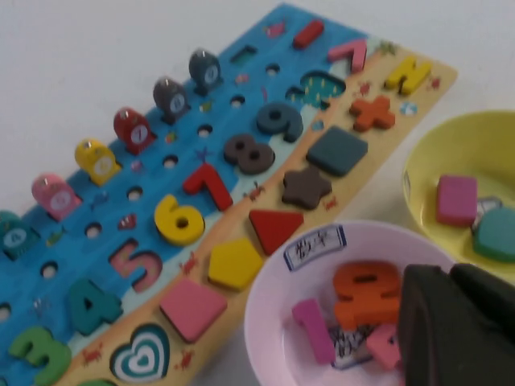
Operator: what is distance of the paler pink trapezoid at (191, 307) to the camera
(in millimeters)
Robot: About 293 mm.
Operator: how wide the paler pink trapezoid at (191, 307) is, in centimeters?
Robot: About 3.0 cm.
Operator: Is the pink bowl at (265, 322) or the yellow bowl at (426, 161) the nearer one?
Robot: The pink bowl.
